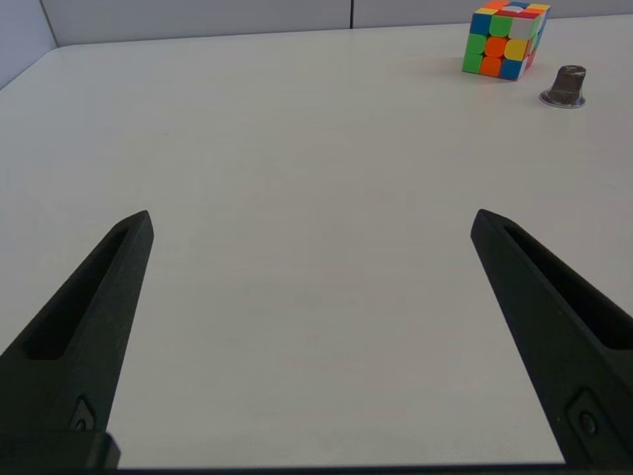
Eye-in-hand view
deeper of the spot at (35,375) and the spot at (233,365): The spot at (233,365)
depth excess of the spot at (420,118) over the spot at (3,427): 32.2 cm
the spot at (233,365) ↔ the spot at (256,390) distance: 1.7 cm
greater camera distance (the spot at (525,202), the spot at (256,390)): The spot at (525,202)
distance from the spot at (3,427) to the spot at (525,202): 29.5 cm
